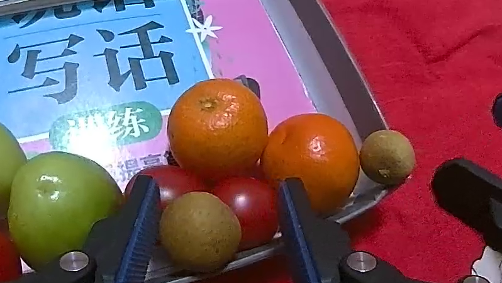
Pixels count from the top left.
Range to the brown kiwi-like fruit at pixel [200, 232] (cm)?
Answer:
roughly 11.2 centimeters
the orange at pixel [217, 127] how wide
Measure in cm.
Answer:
roughly 3.9 centimeters
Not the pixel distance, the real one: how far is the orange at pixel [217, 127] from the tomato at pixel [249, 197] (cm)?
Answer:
roughly 2.9 centimeters
